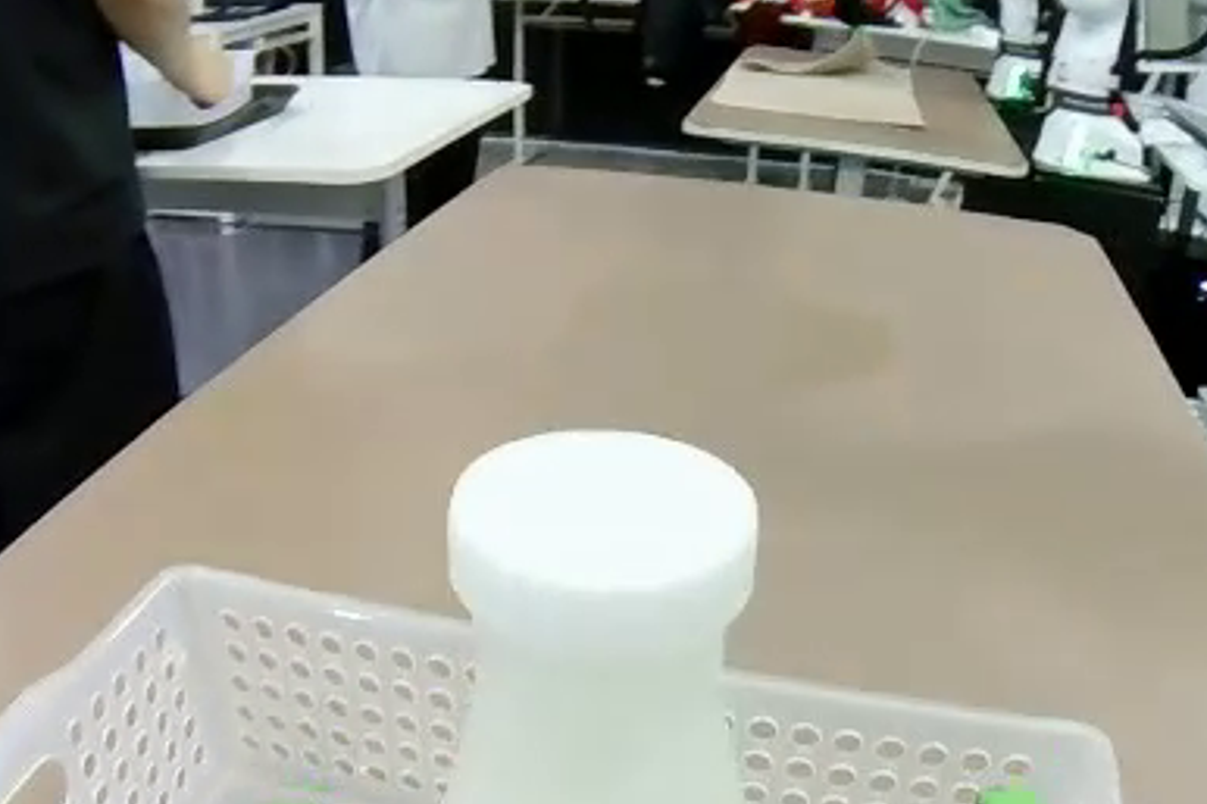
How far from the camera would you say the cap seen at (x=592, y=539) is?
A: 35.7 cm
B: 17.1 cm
B
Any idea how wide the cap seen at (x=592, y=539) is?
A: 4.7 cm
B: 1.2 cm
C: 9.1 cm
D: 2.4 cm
A
